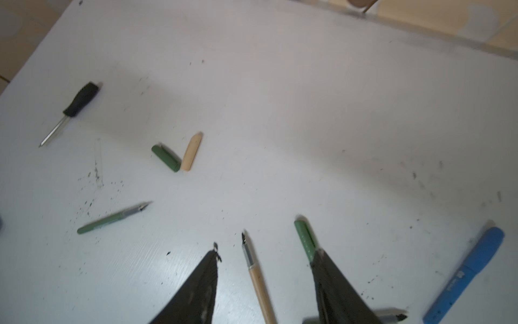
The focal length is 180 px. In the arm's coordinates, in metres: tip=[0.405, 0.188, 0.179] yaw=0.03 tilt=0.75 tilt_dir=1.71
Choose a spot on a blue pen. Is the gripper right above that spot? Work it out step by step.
Blue pen: at (472, 262)
Where the gripper would land: (275, 229)
Gap right in the picture ≈ 0.230 m
Gap up in the picture ≈ -0.032 m
Picture right, in the arm's axes = (cos(yaw), sin(yaw)) = (cos(0.03), sin(0.03)) = (1.000, 0.030)
Picture up, in the arm's axes = (-sin(yaw), cos(yaw)) = (-0.030, 1.000)
Move = gap right · picture right + gap up · picture up = 0.230 · (1.000, 0.030) + (-0.032) · (-0.030, 1.000) = (0.231, -0.025) m
Target = tip + move = (0.405, 0.188) + (0.231, -0.025) = (0.636, 0.163) m
Length of the move = √(0.231² + (-0.025)²) = 0.232 m
Lined up (within 0.02 m)? 0.232 ≥ 0.02, so no
